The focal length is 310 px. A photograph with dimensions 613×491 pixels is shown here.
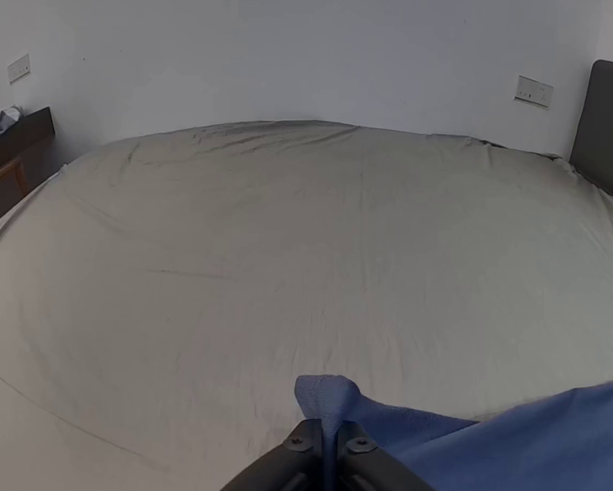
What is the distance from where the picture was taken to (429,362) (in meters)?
0.25

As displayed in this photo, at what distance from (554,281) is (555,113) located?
1.06 meters

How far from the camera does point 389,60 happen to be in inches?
36.30

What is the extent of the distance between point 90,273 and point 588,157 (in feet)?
5.04

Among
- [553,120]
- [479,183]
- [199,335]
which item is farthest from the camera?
[553,120]

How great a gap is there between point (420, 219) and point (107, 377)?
47.2 centimetres

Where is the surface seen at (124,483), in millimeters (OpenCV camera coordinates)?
(-144, 170, 157)

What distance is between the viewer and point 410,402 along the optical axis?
0.22 meters

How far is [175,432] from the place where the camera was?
19.9 centimetres

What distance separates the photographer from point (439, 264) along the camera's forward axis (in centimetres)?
37.4

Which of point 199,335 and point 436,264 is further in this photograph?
point 436,264

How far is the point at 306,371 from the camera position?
24.8 centimetres

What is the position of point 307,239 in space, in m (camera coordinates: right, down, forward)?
(0.001, -0.009, 0.424)

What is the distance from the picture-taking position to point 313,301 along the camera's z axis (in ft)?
1.05

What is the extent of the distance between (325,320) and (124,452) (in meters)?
0.22

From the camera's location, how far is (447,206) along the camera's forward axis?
20.55 inches

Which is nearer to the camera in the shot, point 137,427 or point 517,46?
point 137,427

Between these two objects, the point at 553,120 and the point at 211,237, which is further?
the point at 553,120

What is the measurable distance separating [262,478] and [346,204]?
1.552 feet

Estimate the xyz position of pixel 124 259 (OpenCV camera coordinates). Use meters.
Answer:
(-0.263, 0.012, 0.397)

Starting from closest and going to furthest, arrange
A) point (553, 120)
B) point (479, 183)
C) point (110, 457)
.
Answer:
point (110, 457) → point (479, 183) → point (553, 120)

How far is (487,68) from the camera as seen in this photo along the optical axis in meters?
0.88

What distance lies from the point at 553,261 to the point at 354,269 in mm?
334
